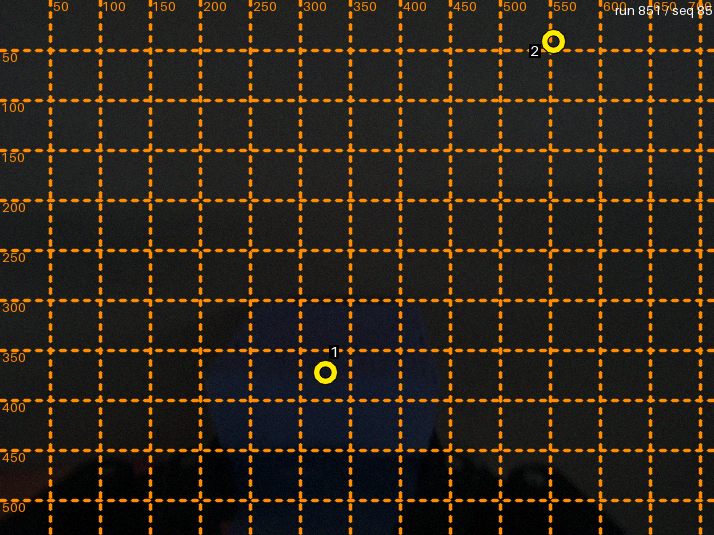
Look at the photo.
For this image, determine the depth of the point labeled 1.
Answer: 11.3cm
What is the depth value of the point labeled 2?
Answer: 16.0cm
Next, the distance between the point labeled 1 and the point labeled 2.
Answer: 14.6cm
